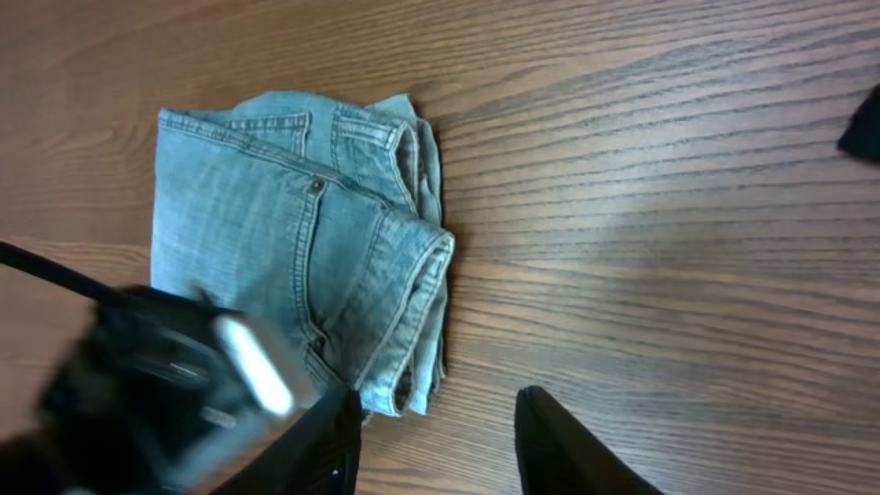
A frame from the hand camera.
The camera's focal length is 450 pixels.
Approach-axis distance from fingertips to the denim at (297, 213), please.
20.9 centimeters
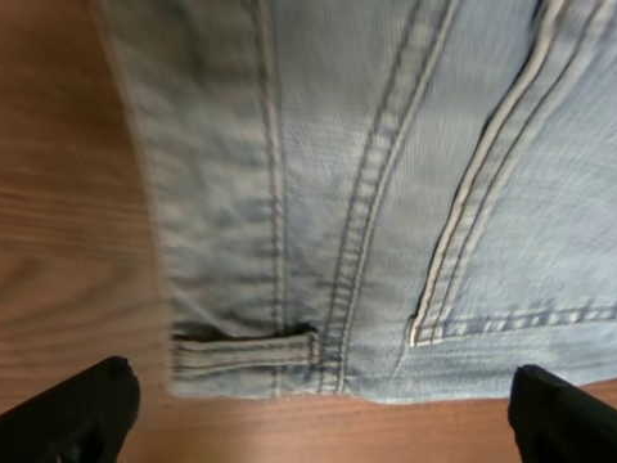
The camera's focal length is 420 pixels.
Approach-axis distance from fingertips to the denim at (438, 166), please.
7.1 centimeters
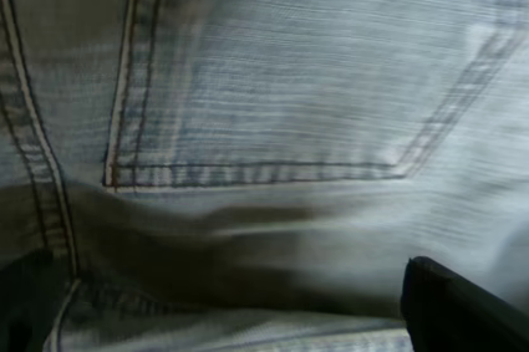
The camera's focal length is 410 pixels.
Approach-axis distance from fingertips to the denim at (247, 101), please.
5.5 centimeters
